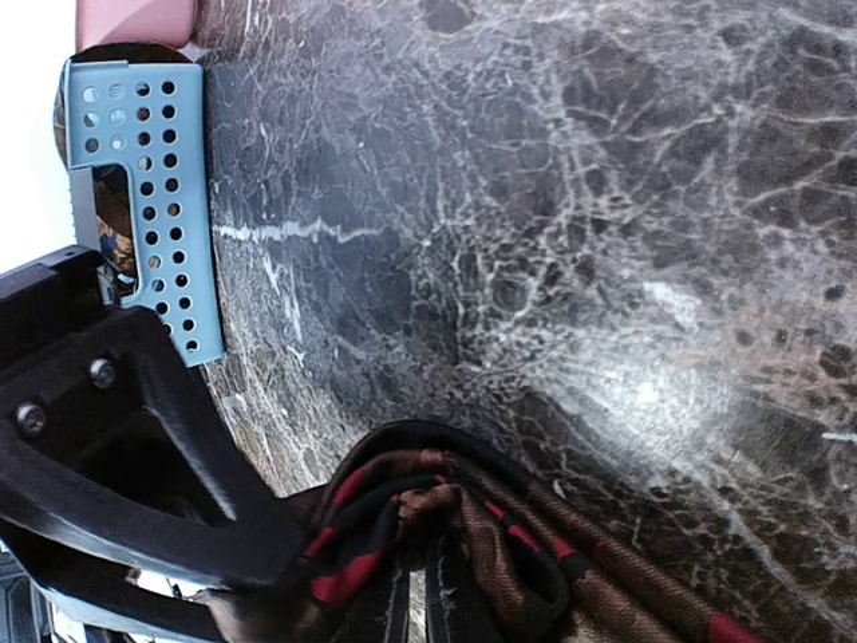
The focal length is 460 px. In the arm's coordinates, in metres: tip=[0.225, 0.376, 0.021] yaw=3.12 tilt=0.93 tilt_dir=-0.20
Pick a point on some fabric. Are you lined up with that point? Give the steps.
Fabric: pixel (421, 485)
Going straight down, the gripper lands at: (463, 529)
Error right in the picture ~ 0.002 m
Error up in the picture ~ 0.021 m
Picture right, in the arm's axes = (cos(yaw), sin(yaw)) = (cos(3.12), sin(3.12)) = (-1.000, 0.022)
Picture up, in the arm's axes = (-sin(yaw), cos(yaw)) = (-0.022, -1.000)
Move = error right * picture right + error up * picture up = 0.002 * (-1.000, 0.022) + 0.021 * (-0.022, -1.000) = (-0.002, -0.021) m
Goal = tip + move = (0.225, 0.376) + (-0.002, -0.021) = (0.223, 0.355) m
Distance to move = sqrt((-0.002)**2 + (-0.021)**2) = 0.021 m
Lined up (within 0.02 m)? 0.021 >= 0.02, so no
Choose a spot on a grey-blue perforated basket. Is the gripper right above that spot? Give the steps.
Grey-blue perforated basket: pixel (131, 114)
Going straight down, the gripper lands at: (463, 529)
Error right in the picture ~ -0.216 m
Error up in the picture ~ 0.127 m
Picture right, in the arm's axes = (cos(yaw), sin(yaw)) = (cos(3.12), sin(3.12)) = (-1.000, 0.022)
Picture up, in the arm's axes = (-sin(yaw), cos(yaw)) = (-0.022, -1.000)
Move = error right * picture right + error up * picture up = -0.216 * (-1.000, 0.022) + 0.127 * (-0.022, -1.000) = (0.213, -0.132) m
Goal = tip + move = (0.225, 0.376) + (0.213, -0.132) = (0.438, 0.244) m
Distance to move = sqrt(0.213**2 + (-0.132)**2) = 0.251 m
Lined up (within 0.02 m)? 0.251 >= 0.02, so no
